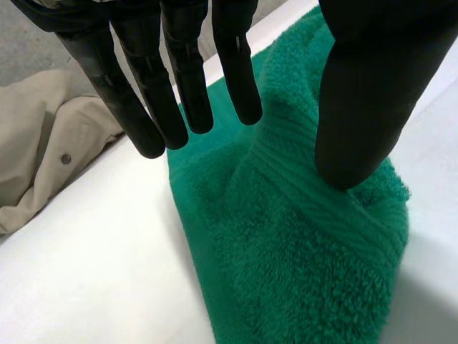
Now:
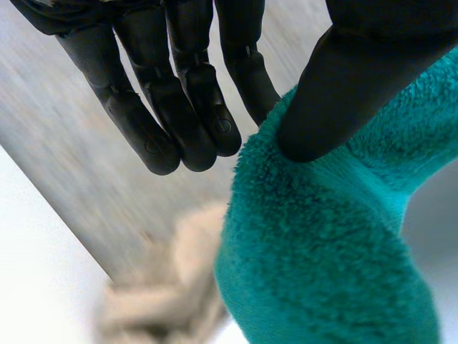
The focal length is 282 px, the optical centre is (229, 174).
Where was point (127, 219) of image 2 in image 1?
out of view
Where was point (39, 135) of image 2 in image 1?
out of view
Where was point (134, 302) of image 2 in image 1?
out of view
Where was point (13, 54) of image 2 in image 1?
out of view
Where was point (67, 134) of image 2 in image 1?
out of view
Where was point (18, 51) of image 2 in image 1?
out of view
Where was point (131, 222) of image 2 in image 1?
out of view
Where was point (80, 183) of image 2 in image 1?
out of view
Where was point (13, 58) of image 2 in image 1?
out of view
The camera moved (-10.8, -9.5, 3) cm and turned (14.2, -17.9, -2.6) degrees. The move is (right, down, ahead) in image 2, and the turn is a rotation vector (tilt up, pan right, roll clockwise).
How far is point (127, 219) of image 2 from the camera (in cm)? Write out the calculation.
Match in image 1: out of view, so can't triangulate
Depth ≈ 59.1 cm
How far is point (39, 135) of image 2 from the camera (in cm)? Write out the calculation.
Match in image 1: out of view, so can't triangulate
Depth ≈ 55.9 cm
